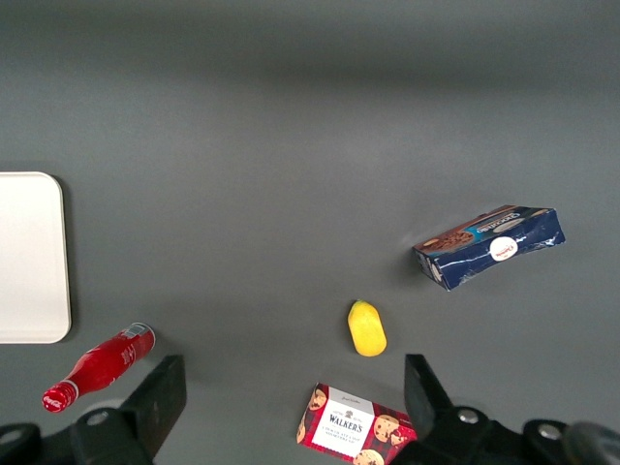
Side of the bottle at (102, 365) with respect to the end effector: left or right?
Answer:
Left
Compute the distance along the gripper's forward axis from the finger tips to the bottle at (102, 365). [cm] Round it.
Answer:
Around 29 centimeters
